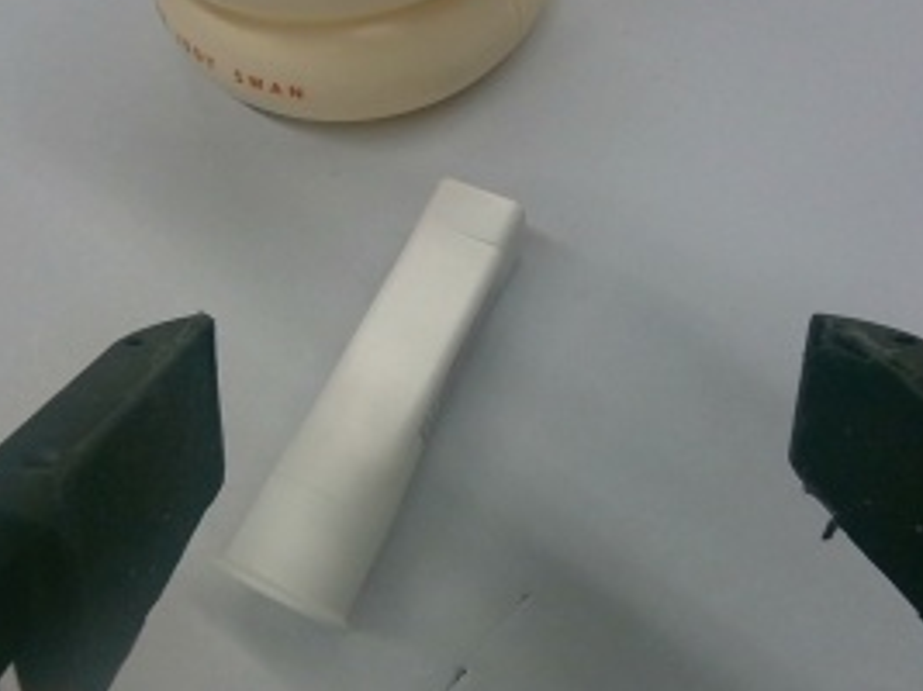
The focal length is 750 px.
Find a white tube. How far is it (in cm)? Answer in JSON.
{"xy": [312, 530], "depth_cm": 12.5}
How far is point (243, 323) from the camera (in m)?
0.167
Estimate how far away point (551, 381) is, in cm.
15.6
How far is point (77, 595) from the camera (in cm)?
6.5
